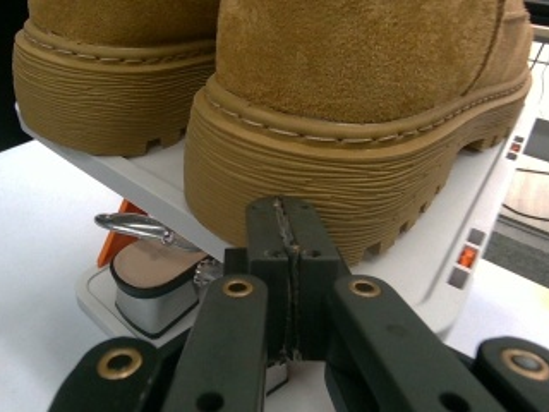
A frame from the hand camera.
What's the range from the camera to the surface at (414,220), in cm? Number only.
14.1

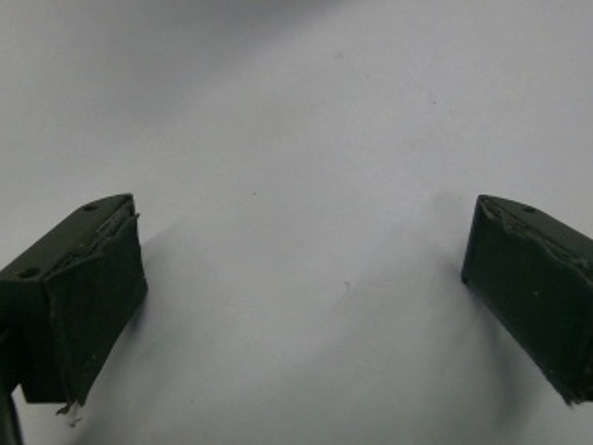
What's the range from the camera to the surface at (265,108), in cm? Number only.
12.5

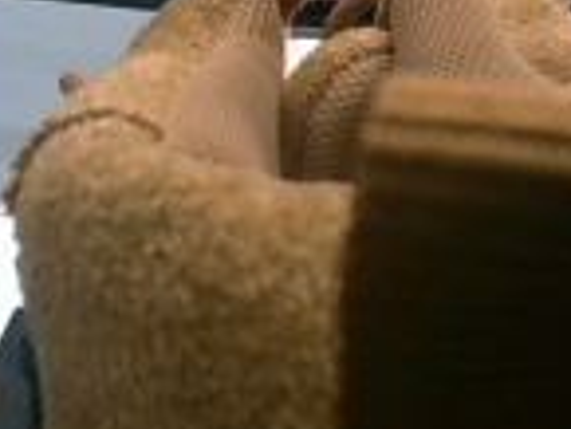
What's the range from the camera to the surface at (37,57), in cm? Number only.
171.0

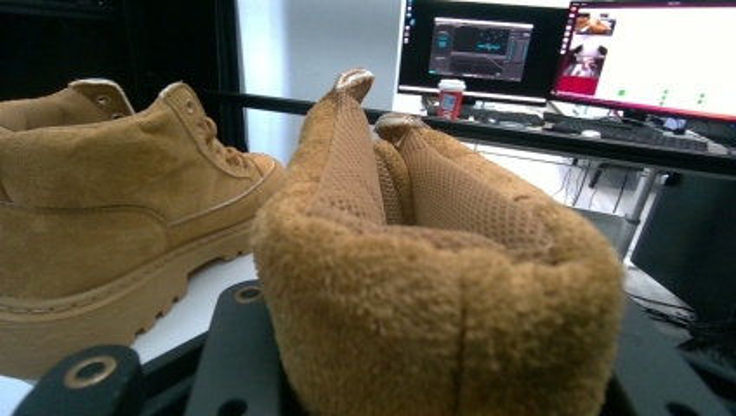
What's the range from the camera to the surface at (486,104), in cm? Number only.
157.2

